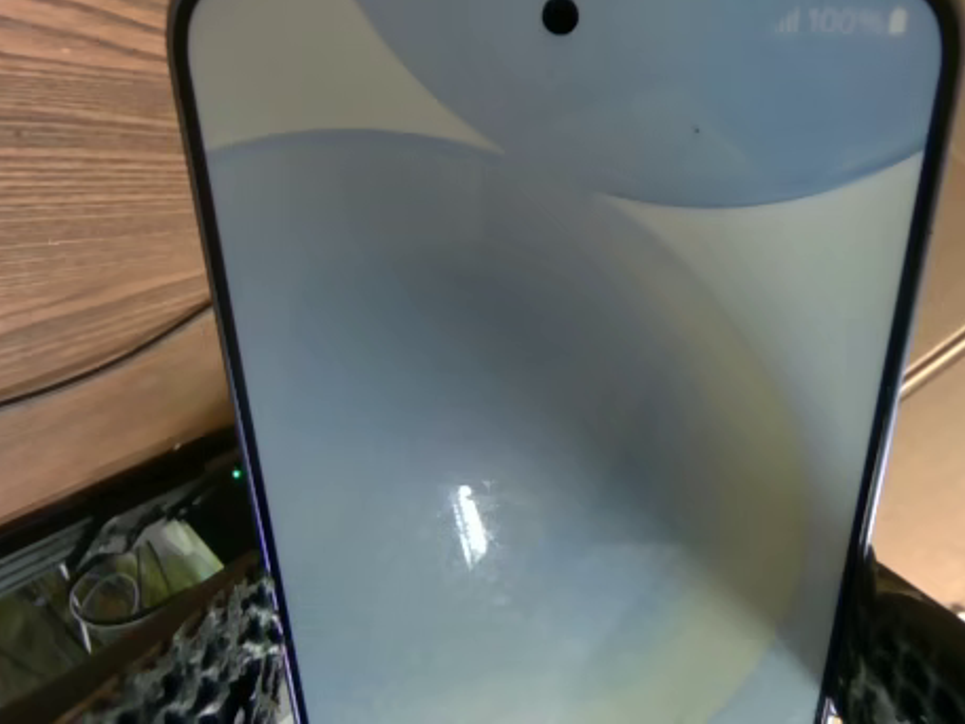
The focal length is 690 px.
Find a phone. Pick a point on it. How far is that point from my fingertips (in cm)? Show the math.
Where the fingertips would meet: pixel (567, 588), depth ~ 9.5 cm
Phone: pixel (564, 176), depth ~ 6.6 cm
Ahead = object depth - fingertip depth = 6.6 - 9.5 = -2.9 cm
Right of the fingertips ~ 0.0 cm
Down from the fingertips ~ -5.0 cm
Total distance = sqrt(ahead**2 + right**2 + down**2) = sqrt((-2.9)**2 + 0.0**2 + (-5.0)**2) = 5.8 cm
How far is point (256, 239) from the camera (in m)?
0.07
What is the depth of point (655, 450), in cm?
7.6
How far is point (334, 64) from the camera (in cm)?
6.3
